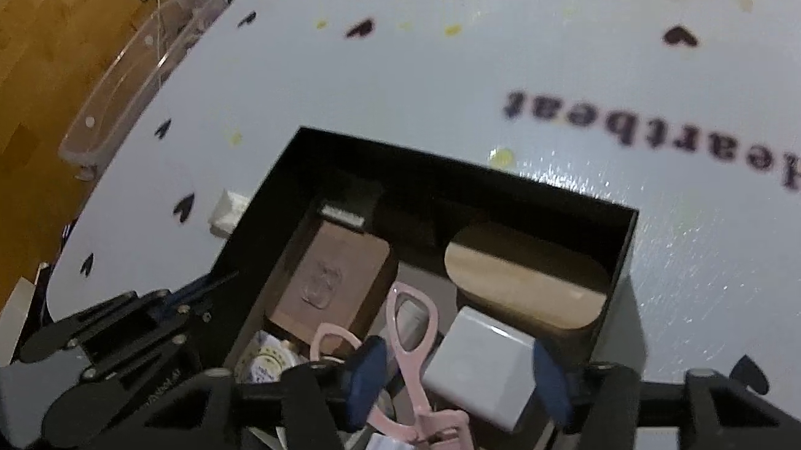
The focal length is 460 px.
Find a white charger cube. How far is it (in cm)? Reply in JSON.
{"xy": [485, 374], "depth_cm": 20.2}
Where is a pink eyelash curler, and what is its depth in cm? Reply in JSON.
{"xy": [414, 347], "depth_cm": 22.5}
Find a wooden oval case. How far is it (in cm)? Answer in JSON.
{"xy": [525, 282], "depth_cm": 22.1}
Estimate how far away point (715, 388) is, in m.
0.077
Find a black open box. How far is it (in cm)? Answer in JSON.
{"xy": [473, 175], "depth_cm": 21.5}
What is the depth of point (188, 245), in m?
0.340
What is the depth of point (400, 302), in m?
0.239
